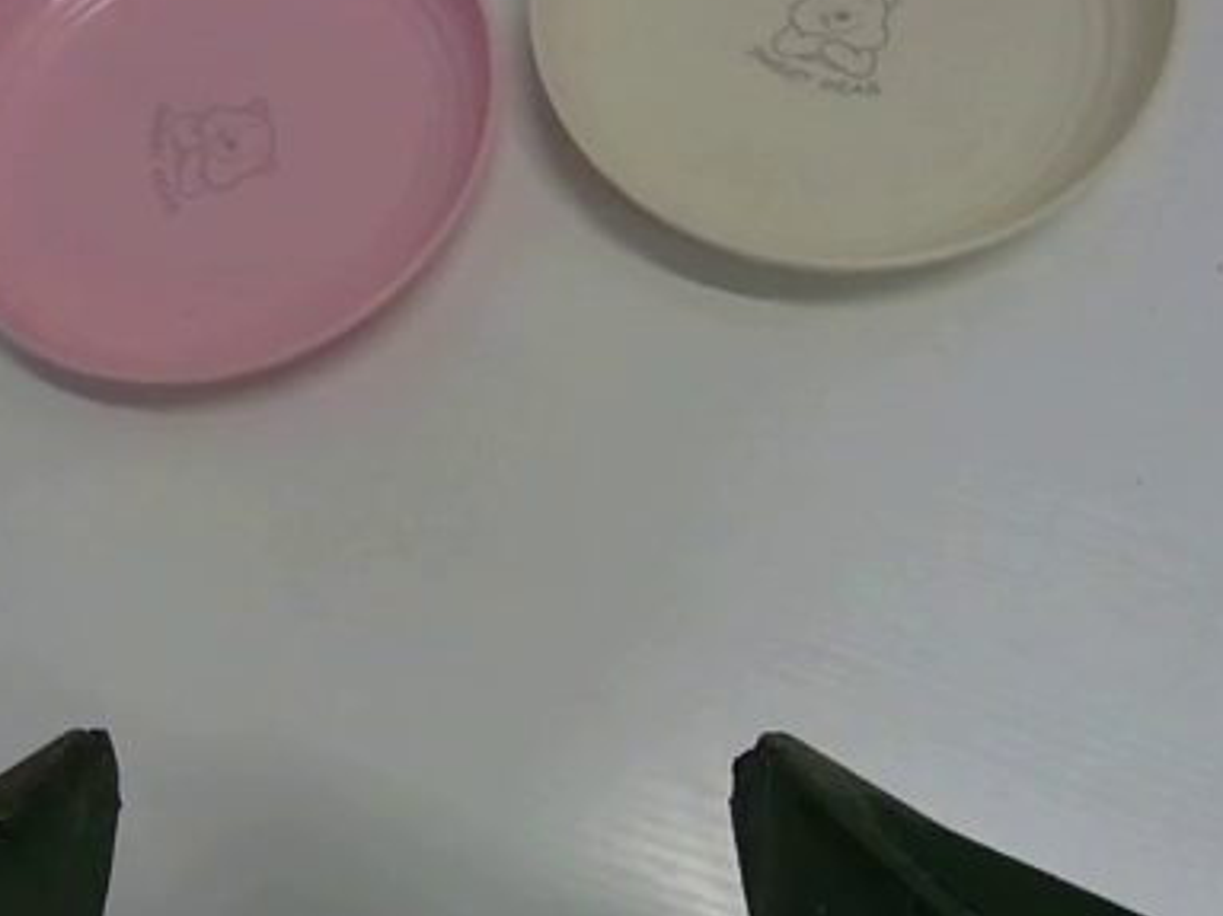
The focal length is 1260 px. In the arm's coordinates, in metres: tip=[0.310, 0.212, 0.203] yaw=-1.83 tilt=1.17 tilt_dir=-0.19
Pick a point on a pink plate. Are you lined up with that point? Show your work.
Pink plate: at (205, 116)
Where the gripper would land if it went straight down: (552, 882)
Offset right in the image ≈ -0.111 m
Offset up in the image ≈ 0.259 m
Image right, in the arm's axes = (cos(yaw), sin(yaw)) = (cos(-1.83), sin(-1.83)) = (-0.256, -0.967)
Image up, in the arm's axes = (-sin(yaw), cos(yaw)) = (0.967, -0.256)
Move = offset right × image right + offset up × image up = -0.111 × (-0.256, -0.967) + 0.259 × (0.967, -0.256) = (0.279, 0.041) m
Target = tip + move = (0.310, 0.212) + (0.279, 0.041) = (0.589, 0.253) m
Length of the move = √(0.279² + 0.041²) = 0.282 m
Lined up (within 0.02 m)? 0.282 ≥ 0.02, so no
